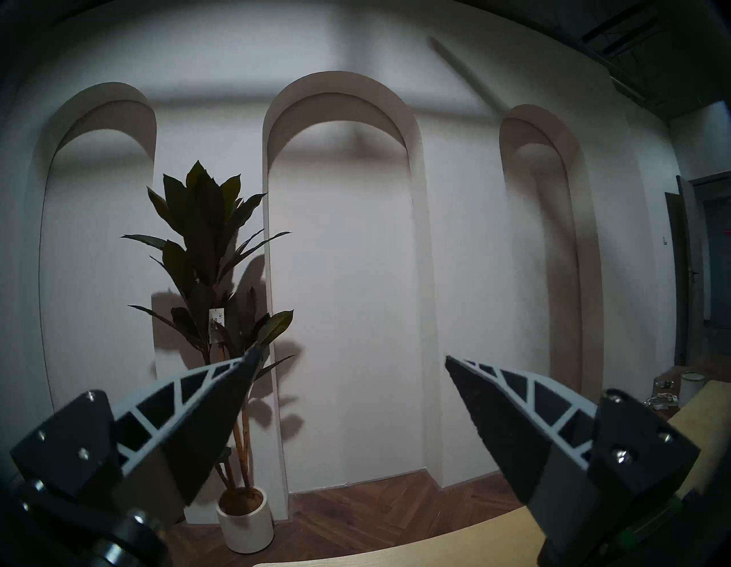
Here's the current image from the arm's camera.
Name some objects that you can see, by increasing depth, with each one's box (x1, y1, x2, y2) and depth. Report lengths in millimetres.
1. green potted plant: [122, 161, 293, 553], 869 mm
2. white plant pot: [216, 487, 274, 554], 913 mm

